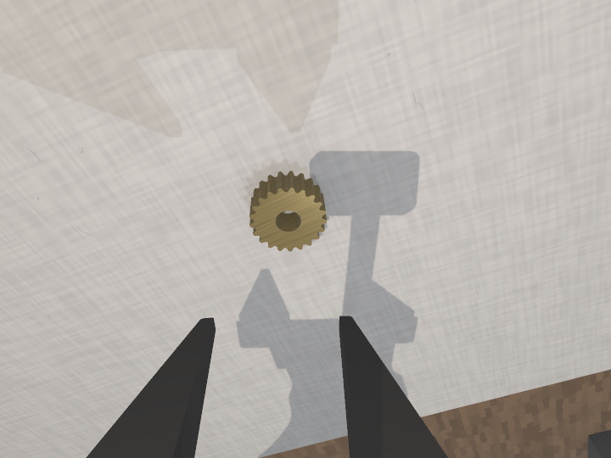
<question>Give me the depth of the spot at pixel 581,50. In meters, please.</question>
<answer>Approximately 0.186 m</answer>
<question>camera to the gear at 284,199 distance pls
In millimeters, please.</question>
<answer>Approximately 203 mm</answer>
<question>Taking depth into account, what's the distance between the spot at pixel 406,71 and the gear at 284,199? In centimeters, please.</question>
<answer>Approximately 8.0 cm</answer>
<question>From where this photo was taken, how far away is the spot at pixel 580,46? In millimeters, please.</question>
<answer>Approximately 185 mm</answer>
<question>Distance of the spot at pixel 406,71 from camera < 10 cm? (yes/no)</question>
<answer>No</answer>
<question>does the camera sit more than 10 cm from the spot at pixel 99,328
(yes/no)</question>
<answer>Yes</answer>
